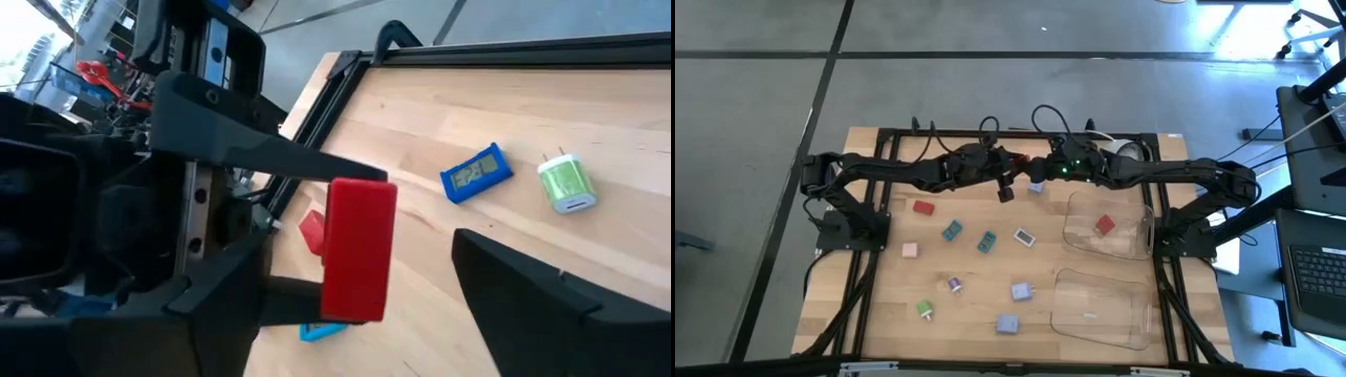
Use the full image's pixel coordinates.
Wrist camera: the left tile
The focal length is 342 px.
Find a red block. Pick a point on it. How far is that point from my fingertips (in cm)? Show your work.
Where the fingertips would meet: pixel (367, 244), depth ≈ 10.9 cm
Red block: pixel (357, 249), depth ≈ 8.3 cm
Forward = object depth - fingertip depth = 8.3 - 10.9 = -2.6 cm
Right of the fingertips ≈ -0.5 cm
Down from the fingertips ≈ -0.3 cm
Straight-line distance = √(forward² + right² + down²) = √((-2.6)² + (-0.5)² + (-0.3)²) = 2.7 cm
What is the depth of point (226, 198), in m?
0.16
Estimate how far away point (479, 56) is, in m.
0.39
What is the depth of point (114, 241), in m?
0.12
